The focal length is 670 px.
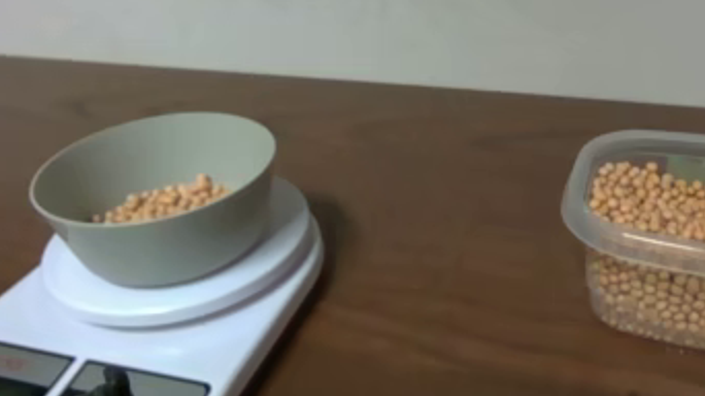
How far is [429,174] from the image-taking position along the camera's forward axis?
49.7cm

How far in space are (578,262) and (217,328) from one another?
207mm

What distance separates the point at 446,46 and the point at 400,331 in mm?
346

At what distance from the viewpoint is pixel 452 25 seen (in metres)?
0.610

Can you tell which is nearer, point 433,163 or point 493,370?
point 493,370

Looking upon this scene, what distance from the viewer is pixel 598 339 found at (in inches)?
13.08

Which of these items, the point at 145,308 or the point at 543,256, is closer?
the point at 145,308

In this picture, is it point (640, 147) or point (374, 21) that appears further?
point (374, 21)

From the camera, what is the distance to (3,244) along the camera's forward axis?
479 millimetres

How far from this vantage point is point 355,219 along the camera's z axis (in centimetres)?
45.5

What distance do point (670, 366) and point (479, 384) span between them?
9.6 cm

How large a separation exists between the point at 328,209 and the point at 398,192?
0.167ft

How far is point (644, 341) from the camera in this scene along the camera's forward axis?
327 millimetres

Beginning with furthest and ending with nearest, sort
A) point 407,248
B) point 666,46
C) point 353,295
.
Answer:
point 666,46
point 407,248
point 353,295

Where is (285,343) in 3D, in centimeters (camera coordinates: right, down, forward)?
(-3.3, 7.6, 36.0)

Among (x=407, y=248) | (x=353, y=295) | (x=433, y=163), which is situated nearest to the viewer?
(x=353, y=295)

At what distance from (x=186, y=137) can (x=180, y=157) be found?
14 millimetres

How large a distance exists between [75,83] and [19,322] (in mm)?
420

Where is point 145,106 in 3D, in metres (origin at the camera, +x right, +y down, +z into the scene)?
(-0.190, -0.086, 0.665)

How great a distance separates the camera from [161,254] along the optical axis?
0.331 m

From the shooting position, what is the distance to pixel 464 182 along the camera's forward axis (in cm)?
48.3

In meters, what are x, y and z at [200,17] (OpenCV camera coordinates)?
(-0.148, -0.182, 0.704)

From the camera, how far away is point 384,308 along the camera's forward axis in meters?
0.374
